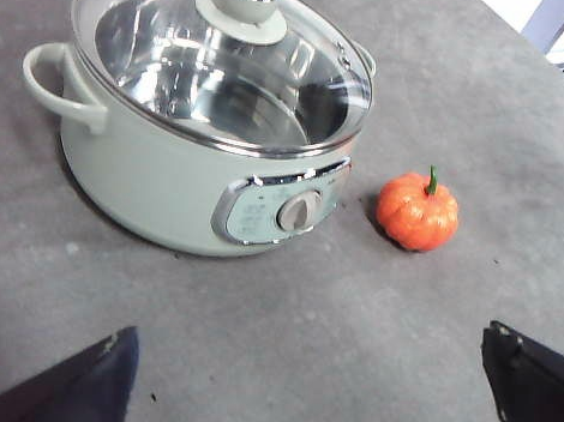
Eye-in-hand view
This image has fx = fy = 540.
Please give distance of the knob seen at (297, 213) from the lid seen at (246, 36). (Unit: cm) Leave out the unit.
13.4
What's the grasp width for the orange pumpkin seen at (417, 212) (cm)? Leave out the unit.
7.9
Work out how far the pot seen at (214, 104) is from the orange pumpkin seen at (417, 212). (Unit: cm) Leave out the unit.
22.4
How far is the pot seen at (214, 104) from where the picture was taken (cm)? Leave out the unit.
53.1
Next: the lid seen at (246, 36) or the orange pumpkin seen at (417, 212), which is closer to the camera?
lid
